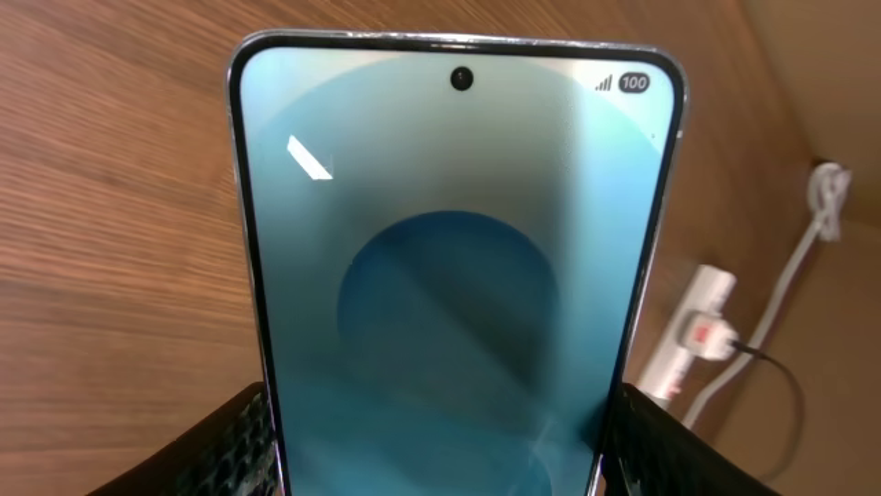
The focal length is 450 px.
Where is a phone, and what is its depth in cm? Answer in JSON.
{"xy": [454, 157], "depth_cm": 6.9}
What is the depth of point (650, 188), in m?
0.073
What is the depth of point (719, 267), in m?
0.566
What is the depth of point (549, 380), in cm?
8.6
